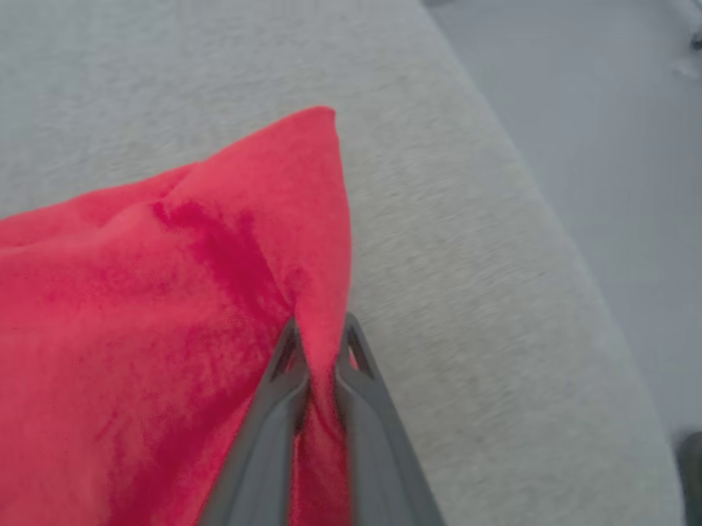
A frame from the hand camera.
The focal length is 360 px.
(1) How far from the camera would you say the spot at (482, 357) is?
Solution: 170 millimetres
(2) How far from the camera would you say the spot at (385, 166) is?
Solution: 196 millimetres
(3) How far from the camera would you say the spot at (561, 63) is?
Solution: 816 millimetres
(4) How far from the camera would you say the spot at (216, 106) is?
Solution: 193 millimetres
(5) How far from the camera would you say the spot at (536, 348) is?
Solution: 178 millimetres
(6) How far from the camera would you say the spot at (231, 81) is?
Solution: 202 millimetres
